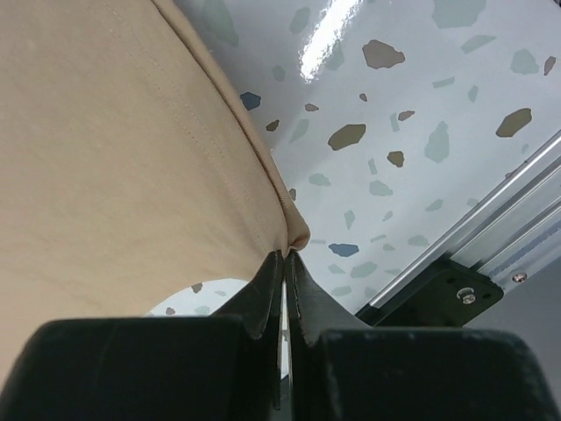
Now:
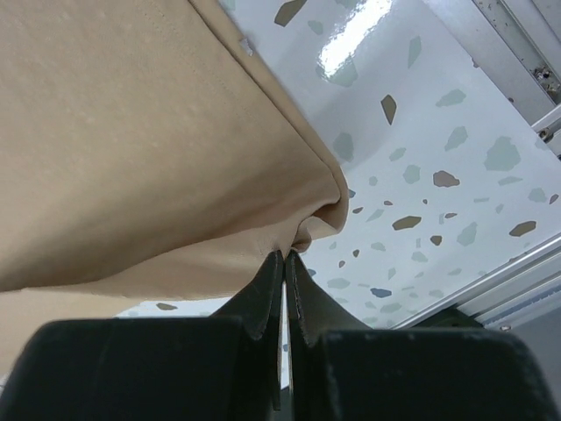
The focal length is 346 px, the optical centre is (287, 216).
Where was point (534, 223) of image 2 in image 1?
[528, 111]
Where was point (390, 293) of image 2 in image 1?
[356, 248]
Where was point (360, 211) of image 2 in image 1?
[277, 127]
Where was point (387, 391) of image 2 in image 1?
on the gripper
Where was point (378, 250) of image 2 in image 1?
[320, 185]
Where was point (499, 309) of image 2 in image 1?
[506, 252]
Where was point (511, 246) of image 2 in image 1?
[503, 153]
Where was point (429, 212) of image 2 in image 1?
[374, 115]
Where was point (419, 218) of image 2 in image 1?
[363, 127]
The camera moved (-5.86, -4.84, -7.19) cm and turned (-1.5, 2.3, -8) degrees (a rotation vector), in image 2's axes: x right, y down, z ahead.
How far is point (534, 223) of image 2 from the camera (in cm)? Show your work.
Match in image 1: (528, 111)
Lens distortion: small
Corrected for the turn = (528, 111) rotated by (1.5, -2.3, 8) degrees = (522, 137)
Shift in y = 137 - 223 = -86 px
Pixels from centre = 137 - 216 = -79 px
Depth = (focal length · move down - pixels from centre · move ahead) / shift = (346 · (-4.84) - (-79) · (-7.19)) / (-86) = (-1674.64 - 568.01) / (-86) = -2242.65 / (-86) = 26.1 cm
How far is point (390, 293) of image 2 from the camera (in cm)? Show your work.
Match in image 1: (356, 248)
Lens distortion: small
Corrected for the turn = (356, 248) rotated by (1.5, -2.3, 8) degrees = (337, 247)
Shift in x = 337 - 390 = -53 px
Pixels from centre = 337 - 287 = 50 px
Depth = (focal length · move right - pixels from centre · move ahead) / shift = (346 · (-5.86) - 50 · (-7.19)) / (-53) = (-2027.56 - (-359.5)) / (-53) = -1668.06 / (-53) = 31.5 cm
